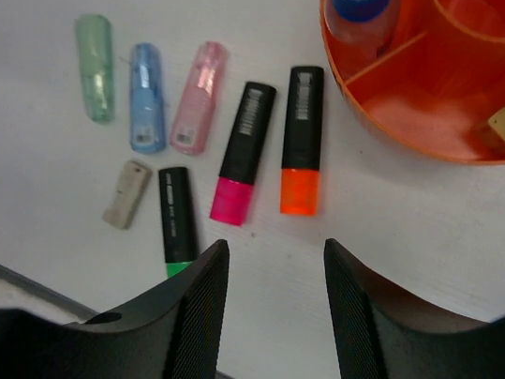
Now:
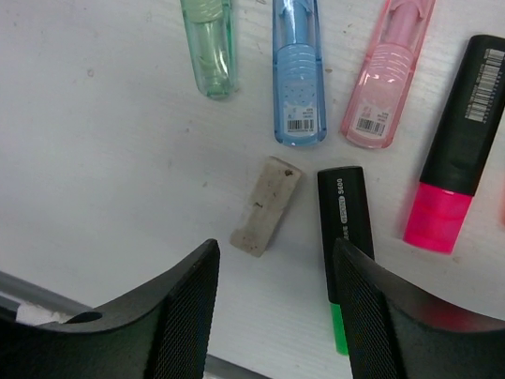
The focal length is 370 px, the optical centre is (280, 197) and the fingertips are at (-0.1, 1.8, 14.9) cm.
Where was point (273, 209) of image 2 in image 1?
[129, 195]
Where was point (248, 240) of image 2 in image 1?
[113, 217]
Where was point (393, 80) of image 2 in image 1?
[196, 109]
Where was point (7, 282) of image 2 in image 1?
out of view
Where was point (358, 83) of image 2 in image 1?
[178, 111]
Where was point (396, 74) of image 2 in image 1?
[199, 106]
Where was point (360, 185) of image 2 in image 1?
[183, 178]
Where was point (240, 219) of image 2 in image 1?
[109, 202]
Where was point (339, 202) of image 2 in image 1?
[167, 189]
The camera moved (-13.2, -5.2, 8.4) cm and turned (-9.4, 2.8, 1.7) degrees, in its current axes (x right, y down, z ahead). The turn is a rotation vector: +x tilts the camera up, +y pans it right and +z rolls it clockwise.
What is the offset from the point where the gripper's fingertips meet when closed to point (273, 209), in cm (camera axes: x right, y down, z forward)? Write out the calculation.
Match in image 1: (129, 195)
Lens distortion: small
Without the rotation = (129, 195) rotated by (9.4, -2.8, -1.7) degrees = (104, 138)
Parallax in x = 104 − 273 = -169 px
Pixels from centre = 104 − 280 = -176 px
Depth = (focal length × move right − pixels from centre × move ahead) / parallax = (370 × (-13.2) − (-176) × 8.4) / (-169) = (-4884 − (-1478.4)) / (-169) = -3405.6 / (-169) = 20.2 cm
Right of the camera = (x − centre x) × depth / focal length = (273 − 280) × 20.2 / 370 = -0.4 cm
Down from the camera = (y − centre y) × depth / focal length = (209 − 197) × 20.2 / 370 = 0.7 cm
From the fingertips = (right, down, depth) − fingertips = (-0.4, 0.7, 20.2) − (-0.1, 1.8, 14.9) = (-0.3, -1.1, 5.3) cm
Between the fingers? no
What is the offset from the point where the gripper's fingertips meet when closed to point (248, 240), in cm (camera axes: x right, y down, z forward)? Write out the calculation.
Match in image 1: (113, 217)
Lens distortion: small
Without the rotation = (113, 217) rotated by (9.4, -2.8, -1.7) degrees = (90, 161)
Parallax in x = 90 − 248 = -158 px
Pixels from centre = 90 − 280 = -190 px
Depth = (focal length × move right − pixels from centre × move ahead) / parallax = (370 × (-13.2) − (-190) × 8.4) / (-158) = (-4884 − (-1596)) / (-158) = -3288 / (-158) = 20.8 cm
Right of the camera = (x − centre x) × depth / focal length = (248 − 280) × 20.8 / 370 = -1.8 cm
Down from the camera = (y − centre y) × depth / focal length = (240 − 197) × 20.8 / 370 = 2.4 cm
From the fingertips = (right, down, depth) − fingertips = (-1.8, 2.4, 20.8) − (-0.1, 1.8, 14.9) = (-1.7, 0.6, 5.9) cm
Between the fingers? no
